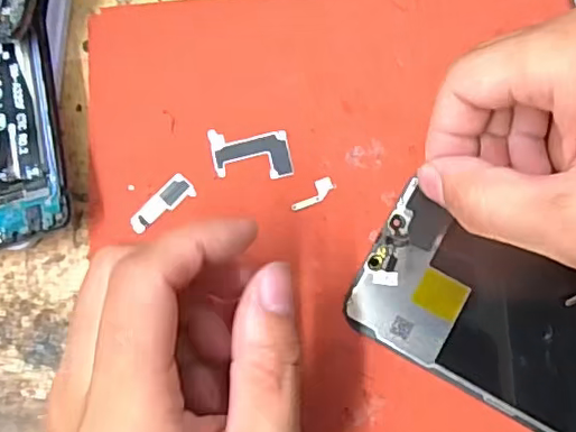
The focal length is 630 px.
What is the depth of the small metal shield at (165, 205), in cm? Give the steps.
Opposite edges: (131, 226), (191, 183)
Actual size ≈ 3.3 cm
Apparent size = √((191 - 131)² + (226 - 183)²) = 74 px
Depth = focal length · actual size / apparent size = 630 · 3.3 / 74 = 28.1 cm
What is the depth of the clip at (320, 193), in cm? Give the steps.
Opposite edges: (328, 176), (294, 212)
Actual size ≈ 2.2 cm
Apparent size = √((328 - 294)² + (212 - 176)²) = 50 px
Depth = focal length · actual size / apparent size = 630 · 2.2 / 50 = 27.7 cm
